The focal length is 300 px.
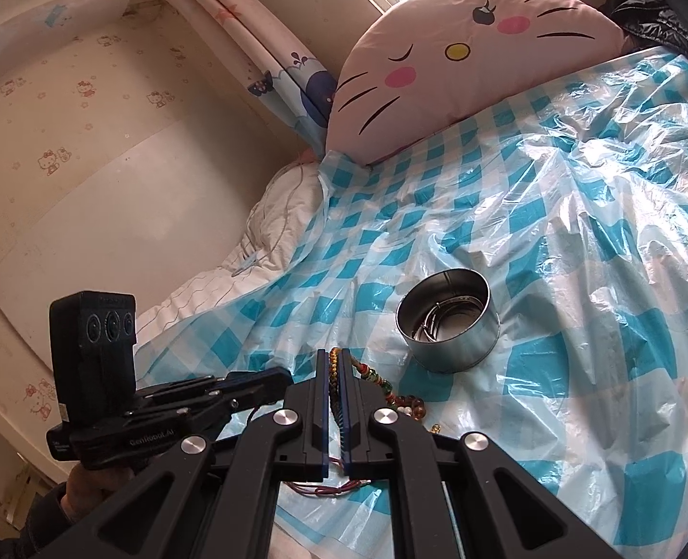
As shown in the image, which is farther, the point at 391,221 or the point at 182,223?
the point at 182,223

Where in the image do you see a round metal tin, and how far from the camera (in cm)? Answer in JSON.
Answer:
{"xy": [447, 326], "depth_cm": 30.1}

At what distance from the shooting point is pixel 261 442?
6.7 cm

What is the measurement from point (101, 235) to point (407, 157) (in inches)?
38.09

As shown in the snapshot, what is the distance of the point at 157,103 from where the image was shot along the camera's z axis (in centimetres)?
86.8

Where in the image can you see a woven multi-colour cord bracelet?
[367,372]

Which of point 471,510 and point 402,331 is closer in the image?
point 471,510

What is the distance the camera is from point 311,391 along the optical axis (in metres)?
0.096

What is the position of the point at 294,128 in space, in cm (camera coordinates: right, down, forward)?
(-17.8, -56.2, 98.7)

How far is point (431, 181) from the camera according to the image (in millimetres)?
641

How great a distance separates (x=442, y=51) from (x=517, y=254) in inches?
26.95

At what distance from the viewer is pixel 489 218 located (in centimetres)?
37.5

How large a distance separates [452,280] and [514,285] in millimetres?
71

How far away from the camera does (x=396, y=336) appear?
33.6 centimetres

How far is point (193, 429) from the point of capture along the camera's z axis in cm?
12.2

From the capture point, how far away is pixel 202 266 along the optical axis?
90.7cm

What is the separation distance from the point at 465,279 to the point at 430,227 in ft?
0.613

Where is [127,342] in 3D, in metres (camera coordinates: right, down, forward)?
(-0.160, 0.047, 0.172)

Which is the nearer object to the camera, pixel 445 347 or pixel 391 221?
pixel 445 347
